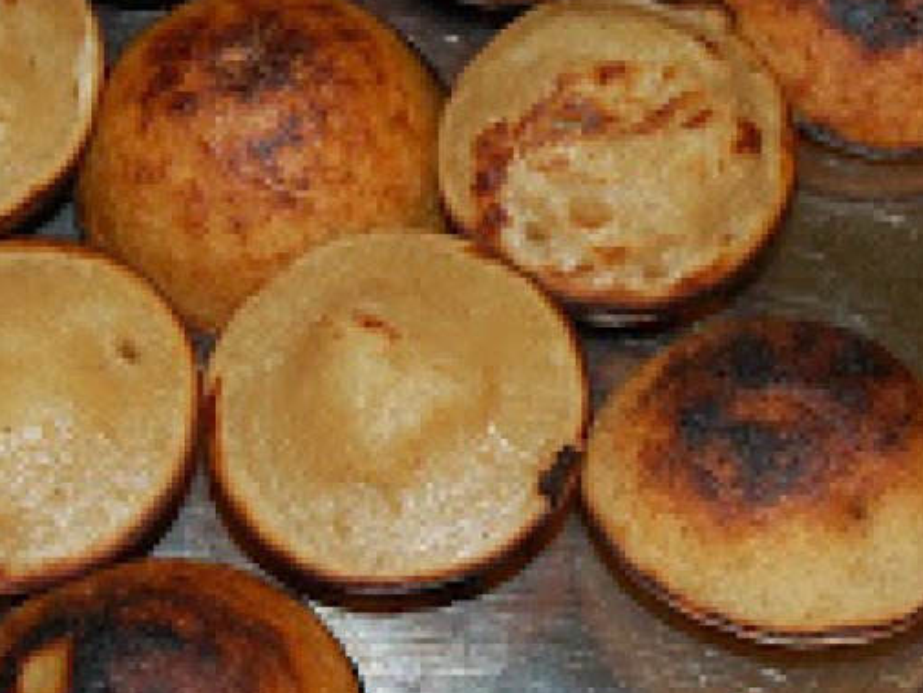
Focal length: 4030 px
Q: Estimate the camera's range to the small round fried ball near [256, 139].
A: 47.2 centimetres
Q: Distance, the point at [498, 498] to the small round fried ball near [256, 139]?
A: 5.1 centimetres
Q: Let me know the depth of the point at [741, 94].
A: 48.3 centimetres
